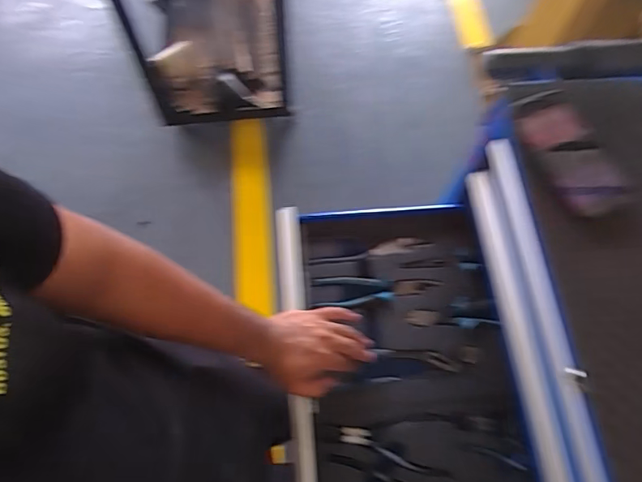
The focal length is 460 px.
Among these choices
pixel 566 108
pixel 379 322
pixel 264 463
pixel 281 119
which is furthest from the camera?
pixel 281 119

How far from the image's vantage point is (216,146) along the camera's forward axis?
165.7cm

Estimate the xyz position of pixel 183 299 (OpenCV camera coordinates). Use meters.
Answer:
(-0.148, 0.063, 0.496)

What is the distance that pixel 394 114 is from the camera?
1.745 metres

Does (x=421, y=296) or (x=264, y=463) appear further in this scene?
(x=421, y=296)

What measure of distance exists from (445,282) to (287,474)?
1.151 ft

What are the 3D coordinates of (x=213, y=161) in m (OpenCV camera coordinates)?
(-0.389, -0.290, 1.671)

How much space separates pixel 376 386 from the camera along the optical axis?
2.122 feet

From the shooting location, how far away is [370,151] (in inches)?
67.63

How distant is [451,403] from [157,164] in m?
1.431

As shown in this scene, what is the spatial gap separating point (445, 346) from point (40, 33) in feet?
7.616

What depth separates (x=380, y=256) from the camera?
0.721 metres

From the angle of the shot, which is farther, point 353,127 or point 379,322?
point 353,127

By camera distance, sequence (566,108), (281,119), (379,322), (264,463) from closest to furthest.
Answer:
(566,108)
(264,463)
(379,322)
(281,119)

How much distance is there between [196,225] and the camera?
1.696 m

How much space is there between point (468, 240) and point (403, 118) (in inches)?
43.47

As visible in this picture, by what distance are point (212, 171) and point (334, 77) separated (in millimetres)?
610

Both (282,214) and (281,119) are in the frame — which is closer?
(282,214)

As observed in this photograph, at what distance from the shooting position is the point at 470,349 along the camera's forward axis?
2.191 feet

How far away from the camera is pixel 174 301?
48.9 centimetres

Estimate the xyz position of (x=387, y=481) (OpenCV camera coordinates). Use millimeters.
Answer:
(87, 317, 607)

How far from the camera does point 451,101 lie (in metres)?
1.754

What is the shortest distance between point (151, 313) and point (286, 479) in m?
0.279
